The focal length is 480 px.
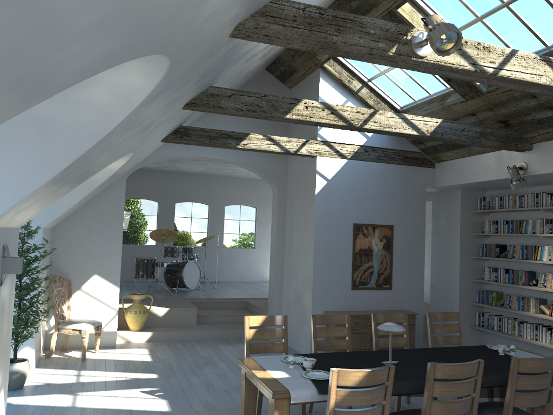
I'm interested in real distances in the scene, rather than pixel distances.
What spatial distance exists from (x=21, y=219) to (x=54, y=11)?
3281 millimetres

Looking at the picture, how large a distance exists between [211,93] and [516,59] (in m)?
2.77

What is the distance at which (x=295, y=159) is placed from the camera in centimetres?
826

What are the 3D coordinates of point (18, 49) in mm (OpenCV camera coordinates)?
(-645, -393, 1195)

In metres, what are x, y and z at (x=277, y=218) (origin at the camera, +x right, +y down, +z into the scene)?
(0.01, 0.19, 8.49)

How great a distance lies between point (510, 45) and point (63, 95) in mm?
4867

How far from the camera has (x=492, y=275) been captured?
800cm

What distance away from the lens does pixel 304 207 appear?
7.74 metres

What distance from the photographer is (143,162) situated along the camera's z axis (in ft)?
25.4

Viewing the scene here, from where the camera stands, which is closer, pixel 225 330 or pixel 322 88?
pixel 322 88

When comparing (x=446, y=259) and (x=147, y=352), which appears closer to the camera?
(x=147, y=352)

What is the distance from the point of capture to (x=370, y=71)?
24.2 ft

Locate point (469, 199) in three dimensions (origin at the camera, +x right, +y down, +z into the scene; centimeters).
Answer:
(337, -15, 837)

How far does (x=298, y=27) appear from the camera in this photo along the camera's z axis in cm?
306

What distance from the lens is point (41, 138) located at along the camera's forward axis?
311cm

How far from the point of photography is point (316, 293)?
7306 mm

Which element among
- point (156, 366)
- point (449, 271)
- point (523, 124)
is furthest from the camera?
point (449, 271)

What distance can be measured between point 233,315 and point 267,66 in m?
4.63

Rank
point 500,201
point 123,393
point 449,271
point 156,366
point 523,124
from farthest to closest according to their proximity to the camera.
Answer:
point 449,271
point 500,201
point 156,366
point 523,124
point 123,393

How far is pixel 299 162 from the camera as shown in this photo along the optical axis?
26.4 ft

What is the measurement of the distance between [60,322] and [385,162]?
5.50 metres

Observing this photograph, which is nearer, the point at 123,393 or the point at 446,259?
the point at 123,393

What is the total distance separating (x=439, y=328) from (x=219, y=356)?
3.26m
